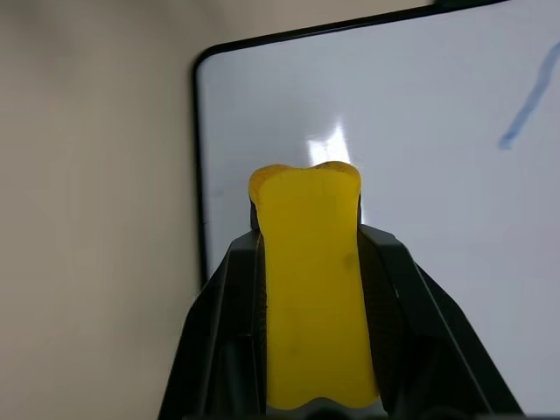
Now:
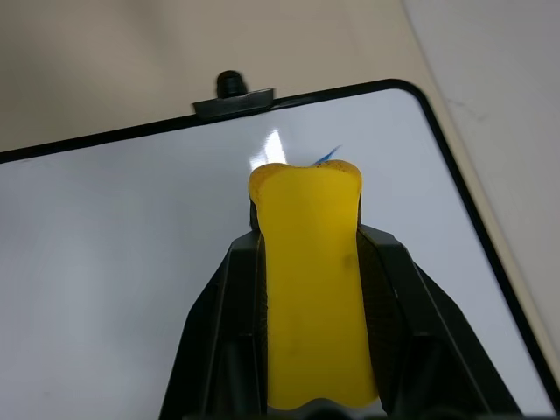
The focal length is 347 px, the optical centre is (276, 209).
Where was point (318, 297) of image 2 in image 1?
moved
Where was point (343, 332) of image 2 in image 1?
moved
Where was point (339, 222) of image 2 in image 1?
moved
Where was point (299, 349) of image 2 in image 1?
moved
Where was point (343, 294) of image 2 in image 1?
moved
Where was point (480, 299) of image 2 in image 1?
out of view
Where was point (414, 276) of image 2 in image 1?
on the gripper
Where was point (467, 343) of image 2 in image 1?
on the gripper
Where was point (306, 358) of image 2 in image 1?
moved
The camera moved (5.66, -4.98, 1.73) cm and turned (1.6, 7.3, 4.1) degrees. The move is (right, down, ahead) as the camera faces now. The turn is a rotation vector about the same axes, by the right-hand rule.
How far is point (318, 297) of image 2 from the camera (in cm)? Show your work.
Same point in image 1: it moved, so can't triangulate
Depth ≈ 8.5 cm
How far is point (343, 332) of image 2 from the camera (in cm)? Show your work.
Same point in image 1: it moved, so can't triangulate
Depth ≈ 8.3 cm
